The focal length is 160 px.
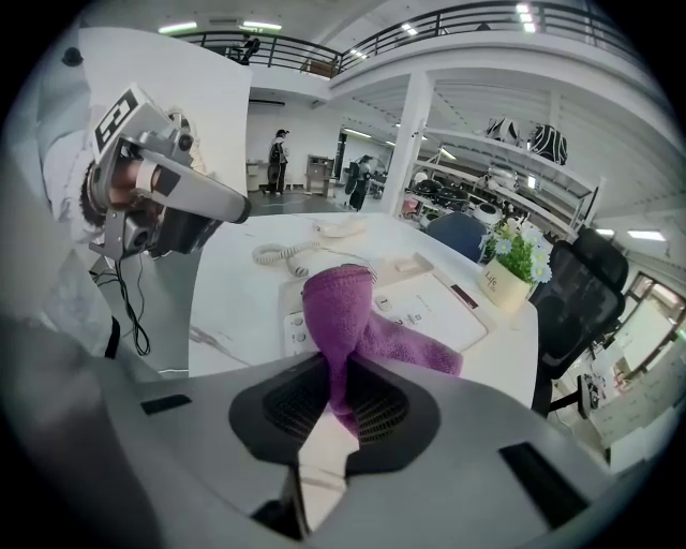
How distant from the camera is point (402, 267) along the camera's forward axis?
213 millimetres

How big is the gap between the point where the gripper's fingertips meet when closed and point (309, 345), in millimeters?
39

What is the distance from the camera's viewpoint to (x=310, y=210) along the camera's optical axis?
10.858ft

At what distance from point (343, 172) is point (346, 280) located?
229.60 inches

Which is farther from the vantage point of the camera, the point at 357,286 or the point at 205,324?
the point at 205,324

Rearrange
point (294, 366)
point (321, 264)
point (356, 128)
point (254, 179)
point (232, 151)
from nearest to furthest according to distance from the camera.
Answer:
point (294, 366)
point (321, 264)
point (232, 151)
point (254, 179)
point (356, 128)

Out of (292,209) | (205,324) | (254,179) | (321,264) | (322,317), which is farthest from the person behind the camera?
(254,179)

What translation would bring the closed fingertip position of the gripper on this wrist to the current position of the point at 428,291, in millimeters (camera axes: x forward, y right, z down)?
(67, 109, -30)

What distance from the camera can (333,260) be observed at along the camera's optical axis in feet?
1.041

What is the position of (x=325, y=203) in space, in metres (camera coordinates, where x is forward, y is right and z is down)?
(4.139, -0.397, -1.838)

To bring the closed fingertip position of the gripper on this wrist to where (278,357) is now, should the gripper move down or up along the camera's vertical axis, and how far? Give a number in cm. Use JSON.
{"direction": "down", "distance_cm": 3.4}

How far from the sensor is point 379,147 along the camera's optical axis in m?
4.740

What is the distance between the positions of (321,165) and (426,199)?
395.9cm

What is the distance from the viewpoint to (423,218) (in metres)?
1.912

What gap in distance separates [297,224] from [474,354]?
1.536ft

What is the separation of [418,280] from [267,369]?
0.182 m

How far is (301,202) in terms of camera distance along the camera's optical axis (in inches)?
149.77

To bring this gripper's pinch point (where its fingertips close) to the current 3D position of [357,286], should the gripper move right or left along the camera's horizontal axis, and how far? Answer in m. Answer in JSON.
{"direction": "right", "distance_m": 0.018}

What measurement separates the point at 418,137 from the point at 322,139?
11.896ft

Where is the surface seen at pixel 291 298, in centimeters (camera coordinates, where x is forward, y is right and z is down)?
(18.3, -5.7, 3.2)

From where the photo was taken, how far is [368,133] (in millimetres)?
4321

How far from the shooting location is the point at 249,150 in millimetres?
3246

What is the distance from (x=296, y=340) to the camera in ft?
0.465

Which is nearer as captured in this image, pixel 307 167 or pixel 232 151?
pixel 232 151

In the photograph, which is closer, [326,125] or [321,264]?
[321,264]

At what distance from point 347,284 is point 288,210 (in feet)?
11.082

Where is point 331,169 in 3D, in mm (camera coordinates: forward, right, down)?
(4698, -268, -3269)
